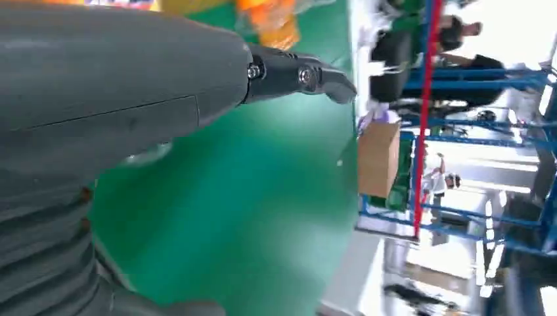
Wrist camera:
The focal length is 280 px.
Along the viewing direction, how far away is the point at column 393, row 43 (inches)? 38.2
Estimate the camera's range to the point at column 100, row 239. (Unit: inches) 10.5
